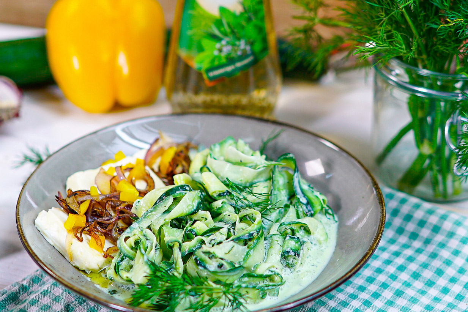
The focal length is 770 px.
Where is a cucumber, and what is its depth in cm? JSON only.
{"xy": [38, 68], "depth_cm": 71.3}
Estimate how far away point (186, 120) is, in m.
0.578
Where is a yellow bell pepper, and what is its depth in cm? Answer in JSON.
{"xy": [106, 48], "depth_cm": 67.1}
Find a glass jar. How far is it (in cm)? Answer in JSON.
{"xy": [423, 129], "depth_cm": 52.6}
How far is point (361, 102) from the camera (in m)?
0.705
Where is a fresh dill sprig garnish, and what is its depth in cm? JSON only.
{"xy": [185, 292], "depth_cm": 42.4}
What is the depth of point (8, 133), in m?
0.663
